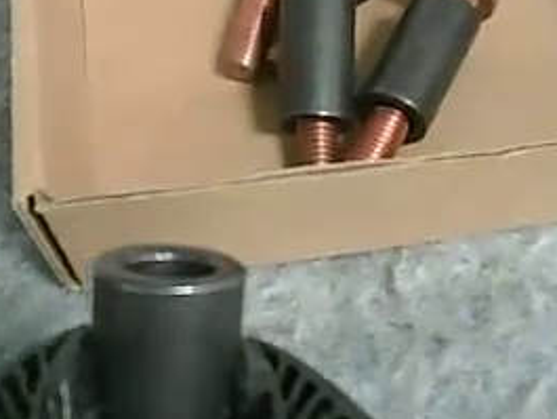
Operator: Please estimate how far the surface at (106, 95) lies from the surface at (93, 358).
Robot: Taking depth into account, the surface at (106, 95) and the surface at (93, 358) are 133 millimetres apart.
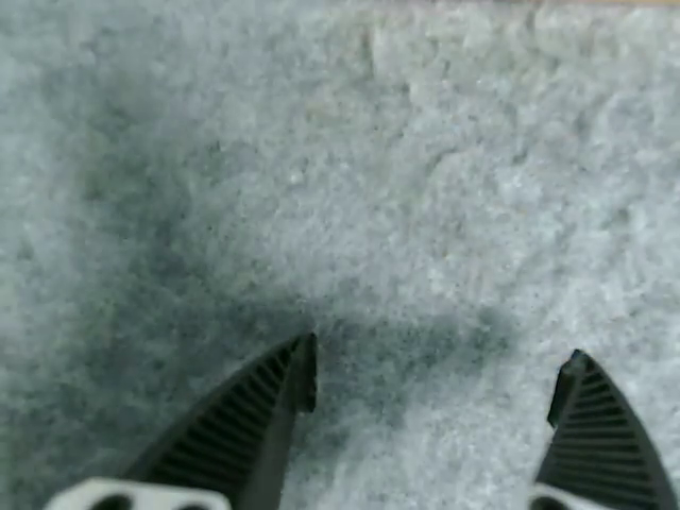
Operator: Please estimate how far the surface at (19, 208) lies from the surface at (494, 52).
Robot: Taking depth into account, the surface at (19, 208) and the surface at (494, 52) are 159 millimetres apart.
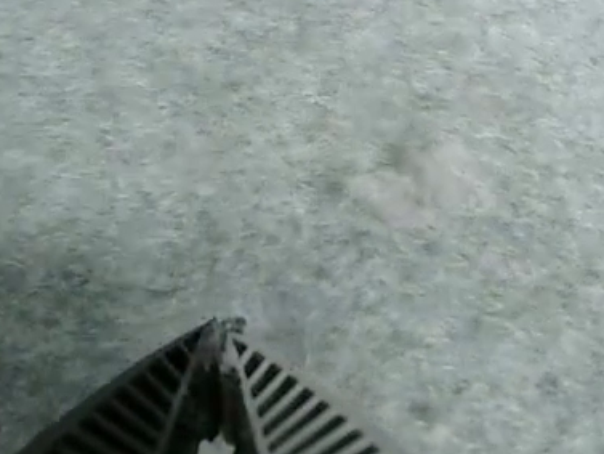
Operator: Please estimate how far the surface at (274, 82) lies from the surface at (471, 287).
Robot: Taking depth into account, the surface at (274, 82) and the surface at (471, 287) are 98 millimetres apart.
